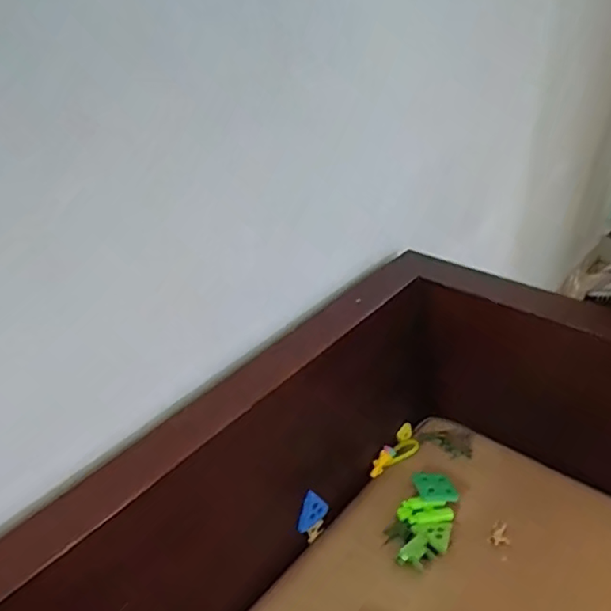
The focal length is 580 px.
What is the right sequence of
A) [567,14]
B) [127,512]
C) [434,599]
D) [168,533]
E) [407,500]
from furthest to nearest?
[567,14] > [407,500] > [434,599] > [168,533] > [127,512]

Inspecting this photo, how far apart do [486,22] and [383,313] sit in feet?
1.673

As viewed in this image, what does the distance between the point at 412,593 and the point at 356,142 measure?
1.978ft

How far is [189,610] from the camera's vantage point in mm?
629

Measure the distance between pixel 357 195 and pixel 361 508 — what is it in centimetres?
45.6

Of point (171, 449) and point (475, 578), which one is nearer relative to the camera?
point (171, 449)

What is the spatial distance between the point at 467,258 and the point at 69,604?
2.977 feet

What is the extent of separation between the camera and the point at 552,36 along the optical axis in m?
1.027

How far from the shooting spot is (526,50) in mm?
1006

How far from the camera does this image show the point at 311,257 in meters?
0.862

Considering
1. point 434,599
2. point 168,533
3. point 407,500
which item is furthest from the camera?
point 407,500

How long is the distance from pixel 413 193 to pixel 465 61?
22.2cm

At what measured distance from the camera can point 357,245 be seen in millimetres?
933

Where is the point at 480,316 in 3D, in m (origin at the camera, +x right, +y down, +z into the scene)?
(0.262, 0.016, 0.867)

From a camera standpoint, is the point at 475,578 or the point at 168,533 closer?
the point at 168,533

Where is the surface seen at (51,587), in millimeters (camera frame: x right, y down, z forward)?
(-218, 243, 497)

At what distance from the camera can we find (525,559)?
0.724 meters

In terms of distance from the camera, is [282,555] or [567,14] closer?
[282,555]

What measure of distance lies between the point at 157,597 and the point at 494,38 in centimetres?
94.0

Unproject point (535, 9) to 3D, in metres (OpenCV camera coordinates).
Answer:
(0.387, -0.498, 0.974)

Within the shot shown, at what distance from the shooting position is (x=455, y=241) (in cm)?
110.8

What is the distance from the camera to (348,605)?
0.689 meters

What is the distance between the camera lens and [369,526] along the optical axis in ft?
2.511
